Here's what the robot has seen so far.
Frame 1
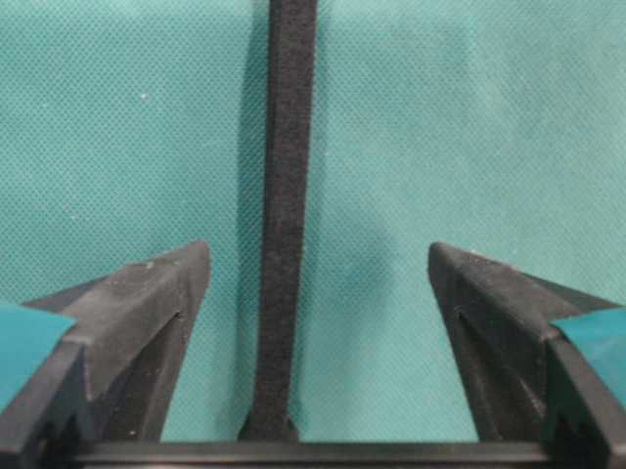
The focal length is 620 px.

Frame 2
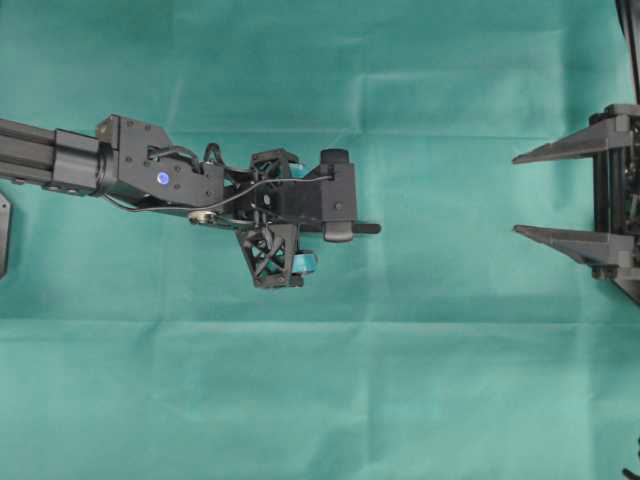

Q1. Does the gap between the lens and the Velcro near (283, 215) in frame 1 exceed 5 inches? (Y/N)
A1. Y

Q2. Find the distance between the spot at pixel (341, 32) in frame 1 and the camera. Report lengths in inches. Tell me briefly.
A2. Somewhere near 6.8 inches.

